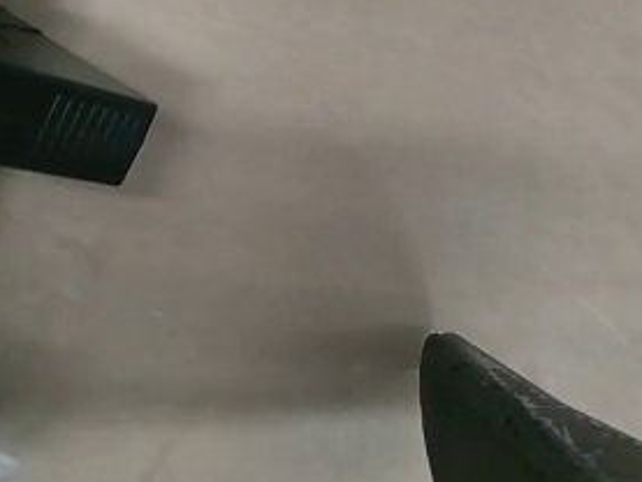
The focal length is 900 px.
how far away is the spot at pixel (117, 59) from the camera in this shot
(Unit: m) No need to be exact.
0.14 metres
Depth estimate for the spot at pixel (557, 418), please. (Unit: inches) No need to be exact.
4 inches
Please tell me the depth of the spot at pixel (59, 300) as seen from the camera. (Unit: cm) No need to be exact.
15 centimetres
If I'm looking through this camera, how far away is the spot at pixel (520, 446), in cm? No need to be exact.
10 centimetres
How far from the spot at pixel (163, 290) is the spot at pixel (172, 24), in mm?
43 millimetres
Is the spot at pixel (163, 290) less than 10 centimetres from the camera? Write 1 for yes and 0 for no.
0
